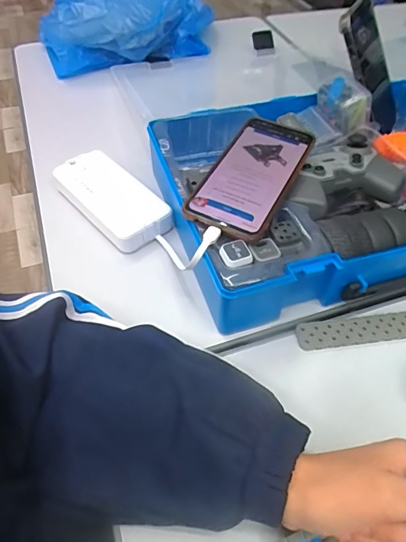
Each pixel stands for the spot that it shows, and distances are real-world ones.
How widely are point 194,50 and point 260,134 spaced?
1.199 feet

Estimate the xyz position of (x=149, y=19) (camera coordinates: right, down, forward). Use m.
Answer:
(-0.084, -0.399, 0.642)

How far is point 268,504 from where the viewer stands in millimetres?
235

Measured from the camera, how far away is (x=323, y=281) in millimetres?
360

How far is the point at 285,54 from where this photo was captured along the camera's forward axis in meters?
0.715

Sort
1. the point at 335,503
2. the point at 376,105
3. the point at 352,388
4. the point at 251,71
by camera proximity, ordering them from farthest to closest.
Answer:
the point at 251,71 > the point at 376,105 > the point at 352,388 > the point at 335,503

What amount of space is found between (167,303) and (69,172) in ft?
0.655

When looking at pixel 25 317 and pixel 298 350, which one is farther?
pixel 298 350

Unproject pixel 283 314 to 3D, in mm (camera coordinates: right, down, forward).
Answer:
(76, 41, 382)

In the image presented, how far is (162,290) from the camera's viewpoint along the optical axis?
0.395 m

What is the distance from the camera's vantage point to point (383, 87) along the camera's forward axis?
0.535m

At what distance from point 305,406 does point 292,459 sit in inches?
3.93

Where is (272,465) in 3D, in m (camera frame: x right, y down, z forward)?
(0.041, 0.115, 0.240)

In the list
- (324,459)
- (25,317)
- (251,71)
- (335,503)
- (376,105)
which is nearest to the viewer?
(335,503)

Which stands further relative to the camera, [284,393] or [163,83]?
[163,83]

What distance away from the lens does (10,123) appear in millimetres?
1649

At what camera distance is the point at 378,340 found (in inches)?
14.32

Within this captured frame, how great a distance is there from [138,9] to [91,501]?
66.8 centimetres

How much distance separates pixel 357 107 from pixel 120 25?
1.234 ft

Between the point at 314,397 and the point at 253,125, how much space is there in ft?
0.895

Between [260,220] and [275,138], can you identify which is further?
[275,138]

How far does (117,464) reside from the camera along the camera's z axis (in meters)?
0.267

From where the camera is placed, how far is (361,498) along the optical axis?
215mm
